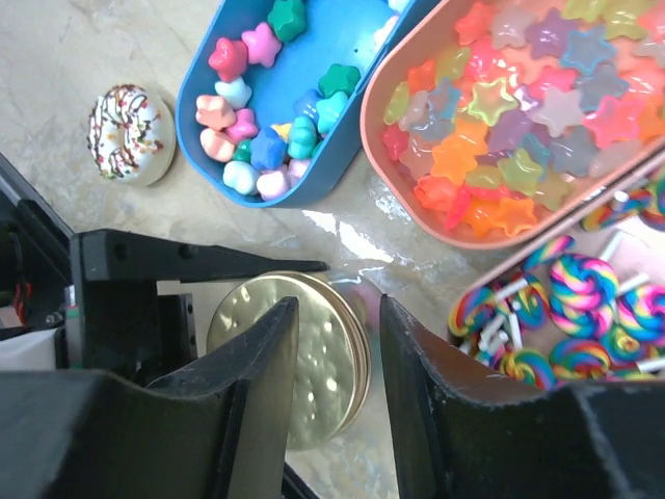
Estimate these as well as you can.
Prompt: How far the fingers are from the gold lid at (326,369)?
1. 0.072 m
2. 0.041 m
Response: 2. 0.041 m

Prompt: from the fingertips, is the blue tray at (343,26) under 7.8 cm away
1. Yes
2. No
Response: 2. No

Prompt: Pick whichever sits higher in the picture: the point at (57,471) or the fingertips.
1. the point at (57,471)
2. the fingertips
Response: 2. the fingertips

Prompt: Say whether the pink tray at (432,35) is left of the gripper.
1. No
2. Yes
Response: 1. No

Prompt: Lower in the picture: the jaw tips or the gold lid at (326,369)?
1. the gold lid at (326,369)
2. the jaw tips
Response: 1. the gold lid at (326,369)

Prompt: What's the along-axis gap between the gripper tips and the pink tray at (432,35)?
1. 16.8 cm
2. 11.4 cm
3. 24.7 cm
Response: 2. 11.4 cm

